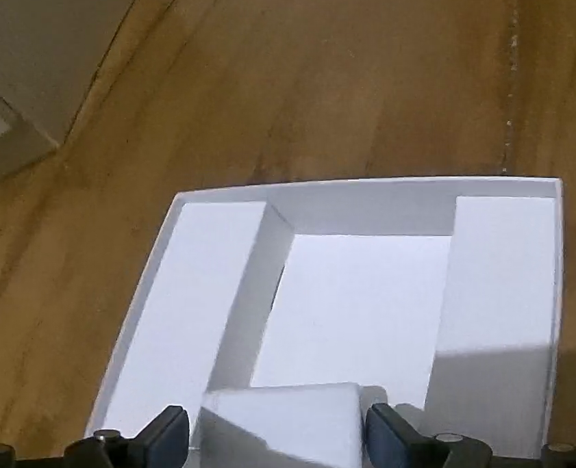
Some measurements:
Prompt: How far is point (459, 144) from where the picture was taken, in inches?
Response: 7.9 in or so.

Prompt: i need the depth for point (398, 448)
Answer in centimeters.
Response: Depth: 10.0 cm.

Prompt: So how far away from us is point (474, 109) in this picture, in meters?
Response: Close to 0.208 m.

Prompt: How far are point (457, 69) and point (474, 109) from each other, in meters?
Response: Best guess: 0.029 m.

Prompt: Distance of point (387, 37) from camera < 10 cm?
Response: No

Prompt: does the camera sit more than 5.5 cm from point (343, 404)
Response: Yes

